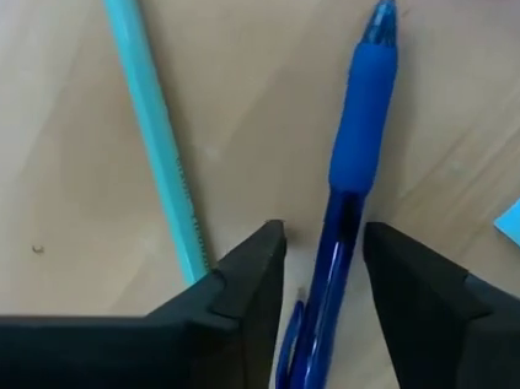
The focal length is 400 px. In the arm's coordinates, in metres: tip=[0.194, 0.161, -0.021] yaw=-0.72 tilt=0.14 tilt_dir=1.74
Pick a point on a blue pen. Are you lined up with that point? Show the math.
Blue pen: at (352, 181)
Spot straight below the gripper: (334, 240)
Gap right in the picture ~ 0.004 m
Gap up in the picture ~ 0.021 m
Picture right, in the arm's axes = (cos(yaw), sin(yaw)) = (cos(-0.72), sin(-0.72)) = (0.752, -0.659)
Picture up, in the arm's axes = (-sin(yaw), cos(yaw)) = (0.659, 0.752)
Move = gap right * picture right + gap up * picture up = 0.004 * (0.752, -0.659) + 0.021 * (0.659, 0.752) = (0.017, 0.013) m
Goal = tip + move = (0.194, 0.161) + (0.017, 0.013) = (0.211, 0.174) m
Distance to move = sqrt(0.017**2 + 0.013**2) = 0.021 m
Lined up (within 0.02 m)? 0.021 >= 0.02, so no
